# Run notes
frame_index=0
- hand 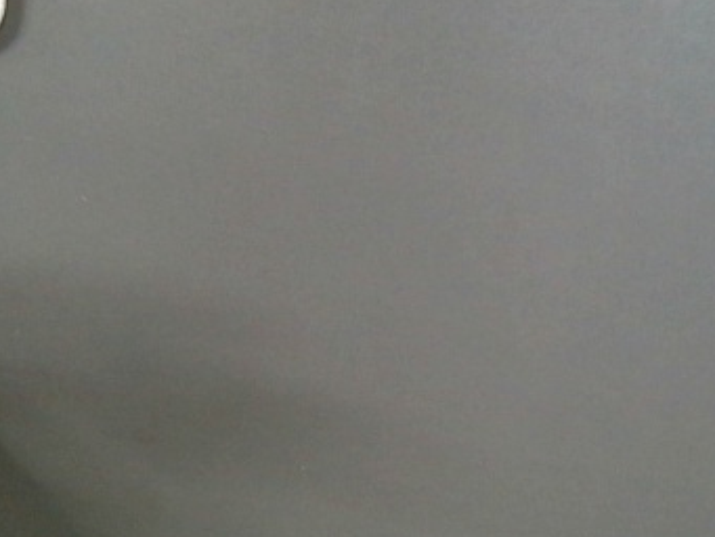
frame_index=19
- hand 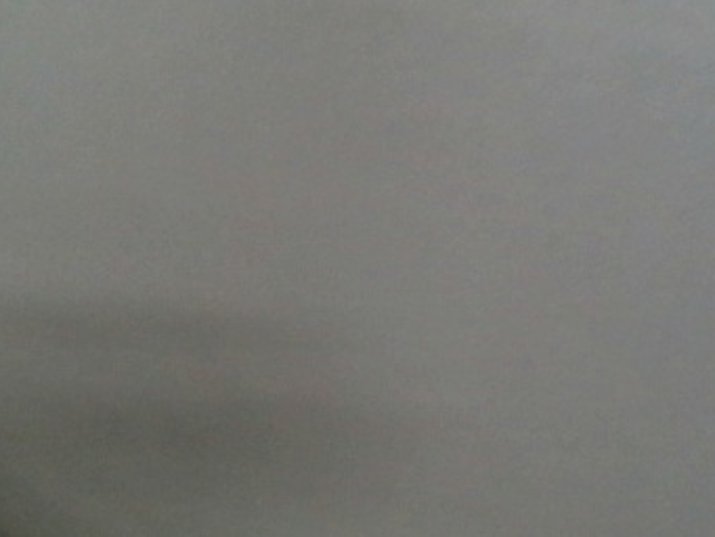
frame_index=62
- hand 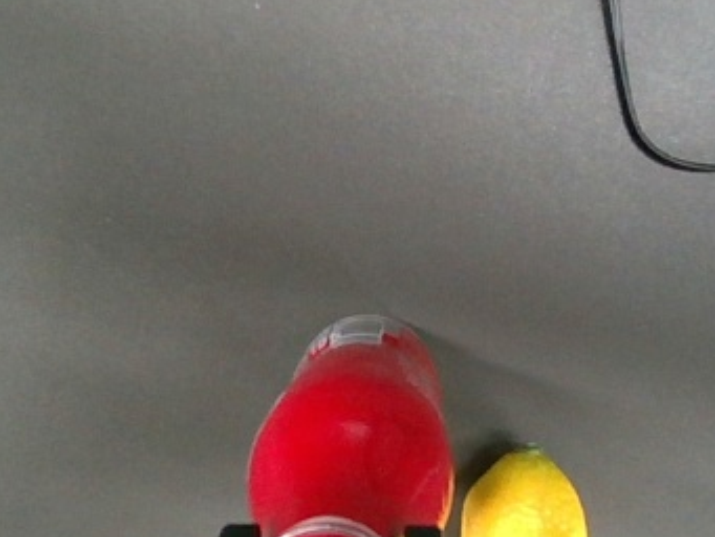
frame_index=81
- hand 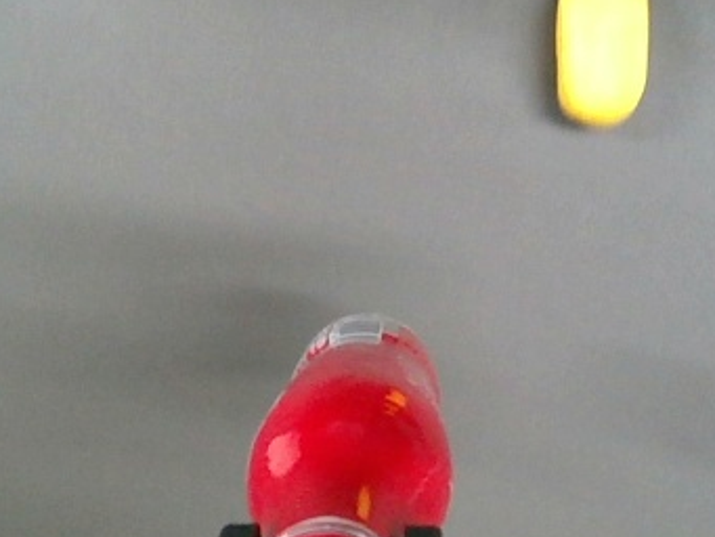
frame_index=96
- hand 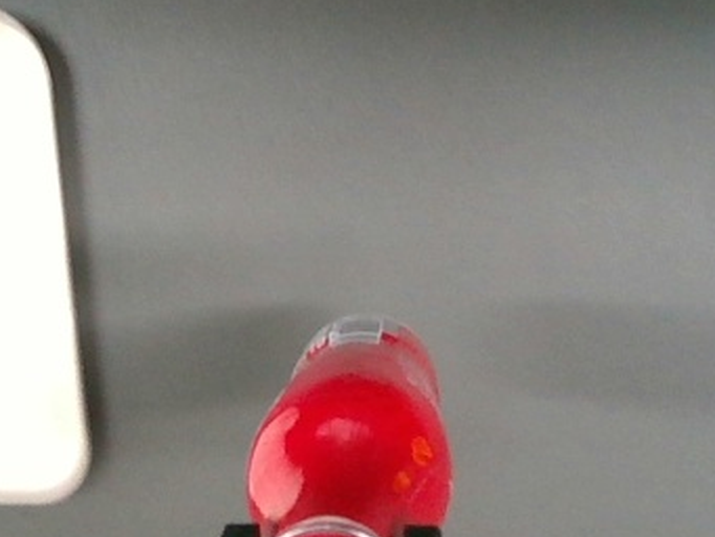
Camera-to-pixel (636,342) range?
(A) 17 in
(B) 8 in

A

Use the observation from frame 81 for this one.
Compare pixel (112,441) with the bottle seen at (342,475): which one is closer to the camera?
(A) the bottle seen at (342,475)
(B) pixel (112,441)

A

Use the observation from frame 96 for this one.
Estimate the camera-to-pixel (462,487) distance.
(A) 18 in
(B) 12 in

A

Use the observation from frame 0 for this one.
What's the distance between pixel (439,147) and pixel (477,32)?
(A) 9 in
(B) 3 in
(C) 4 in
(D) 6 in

B

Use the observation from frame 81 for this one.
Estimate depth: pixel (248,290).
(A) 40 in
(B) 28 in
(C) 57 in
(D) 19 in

D

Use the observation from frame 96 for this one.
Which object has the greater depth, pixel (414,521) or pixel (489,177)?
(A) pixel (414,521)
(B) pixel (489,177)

B

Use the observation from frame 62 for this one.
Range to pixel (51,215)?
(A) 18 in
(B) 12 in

B

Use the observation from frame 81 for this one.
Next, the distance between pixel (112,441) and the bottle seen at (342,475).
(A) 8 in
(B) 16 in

B

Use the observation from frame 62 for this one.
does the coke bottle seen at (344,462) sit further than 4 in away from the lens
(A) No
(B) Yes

B

